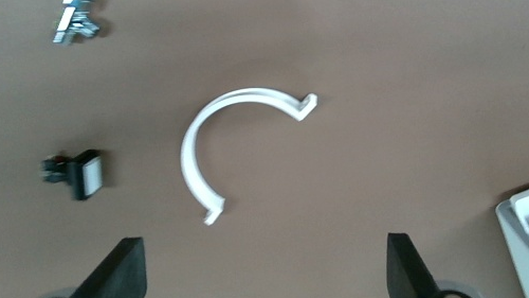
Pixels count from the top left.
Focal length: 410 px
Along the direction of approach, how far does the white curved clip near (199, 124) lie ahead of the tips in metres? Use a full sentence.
The fingertips would draw level with the white curved clip near (199, 124) after a forward move of 0.293m.

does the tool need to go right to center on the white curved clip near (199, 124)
No

